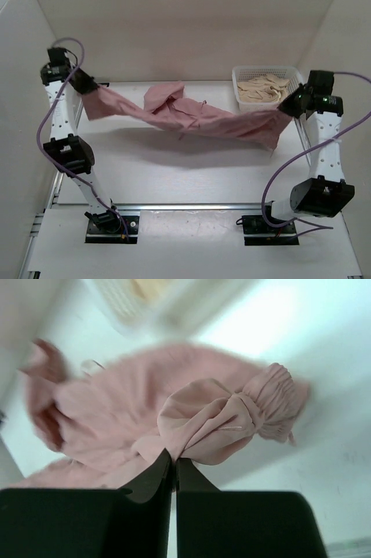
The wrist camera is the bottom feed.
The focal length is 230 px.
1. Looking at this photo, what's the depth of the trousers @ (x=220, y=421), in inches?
5.2 inches, roughly.
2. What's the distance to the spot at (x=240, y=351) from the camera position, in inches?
That's 14.3 inches.
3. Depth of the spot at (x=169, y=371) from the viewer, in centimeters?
I'd say 35.2 centimeters.
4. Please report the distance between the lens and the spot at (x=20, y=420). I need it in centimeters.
Around 75.9 centimeters.
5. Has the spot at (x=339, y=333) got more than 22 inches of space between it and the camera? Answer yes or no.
no
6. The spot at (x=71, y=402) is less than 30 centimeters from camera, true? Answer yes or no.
no
